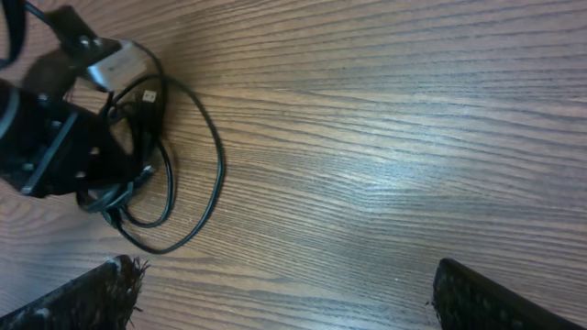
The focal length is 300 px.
pixel 449,252 or pixel 326,144 in front	pixel 449,252
depth to pixel 146,76	0.333 m
pixel 449,57 depth estimate	0.221 m
pixel 179,196 distance from viewpoint	0.304 m
pixel 189,308 distance from lens	0.290 m
pixel 33,190 depth (from camera)	0.193 m
